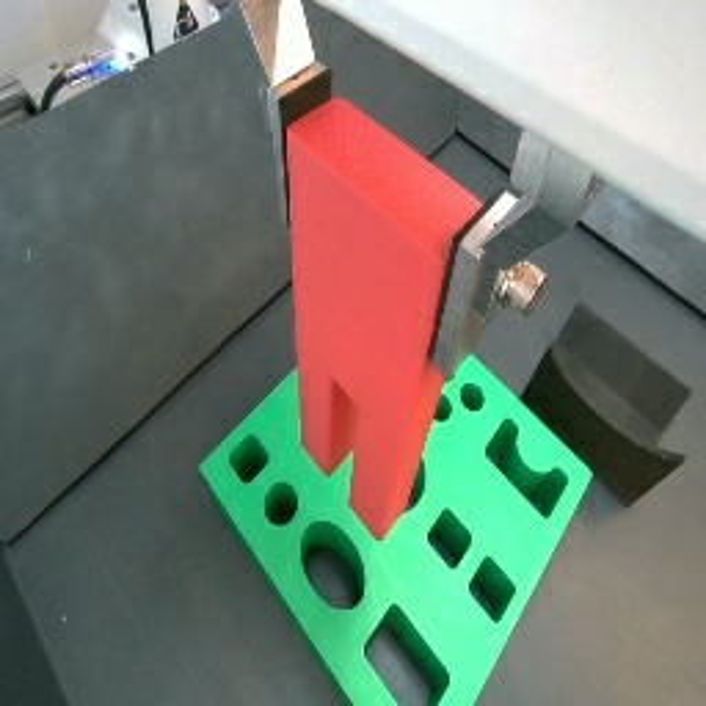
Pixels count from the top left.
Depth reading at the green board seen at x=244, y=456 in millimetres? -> 371 millimeters.
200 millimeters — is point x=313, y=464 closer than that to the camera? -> No.
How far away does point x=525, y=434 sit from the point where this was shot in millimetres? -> 368 millimeters.
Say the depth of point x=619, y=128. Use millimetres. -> 65 millimeters.
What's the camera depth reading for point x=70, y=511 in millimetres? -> 374 millimeters.
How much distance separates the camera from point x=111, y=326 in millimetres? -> 386 millimeters.
